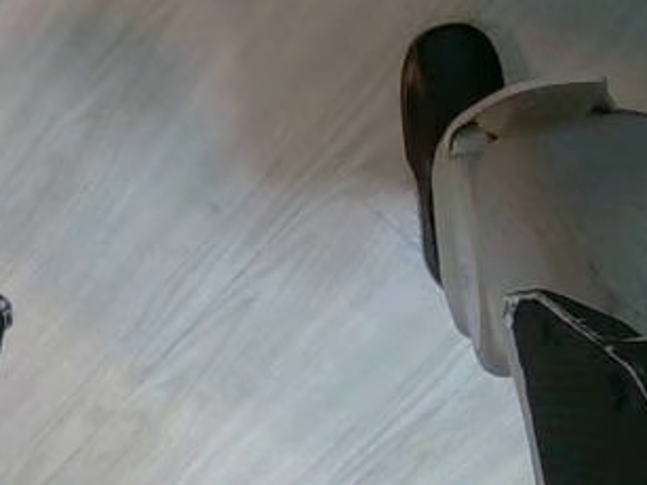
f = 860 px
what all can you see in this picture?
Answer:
there's a pale streaked surface, grey and black parts that look like a gripper on the right, and a bit of something dark at the left edge.
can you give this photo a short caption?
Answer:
gripper over a pale streaky surface
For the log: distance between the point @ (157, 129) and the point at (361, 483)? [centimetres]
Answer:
~32.9 cm
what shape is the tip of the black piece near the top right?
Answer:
it has a smooth, rounded end.
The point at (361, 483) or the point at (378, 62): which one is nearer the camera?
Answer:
the point at (378, 62)
